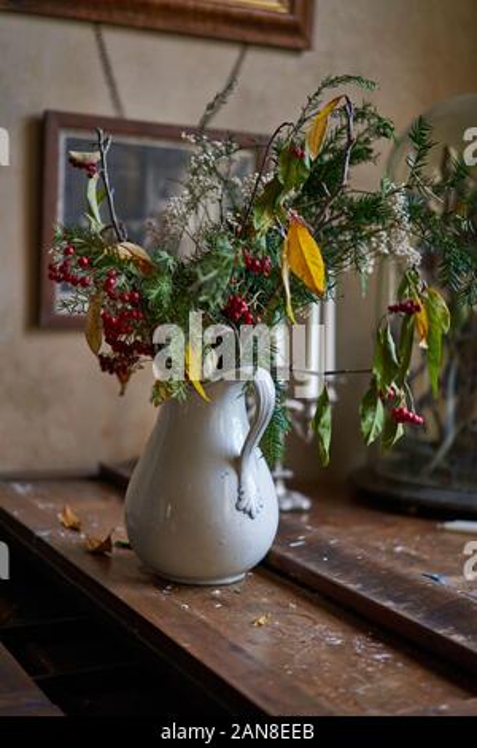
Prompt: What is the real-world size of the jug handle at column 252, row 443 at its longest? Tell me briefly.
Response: I'd say 0.5 feet.

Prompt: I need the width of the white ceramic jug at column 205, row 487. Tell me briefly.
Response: 0.6 feet wide.

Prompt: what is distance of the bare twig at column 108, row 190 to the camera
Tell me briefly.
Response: Roughly 6.1 feet from the viewpoint.

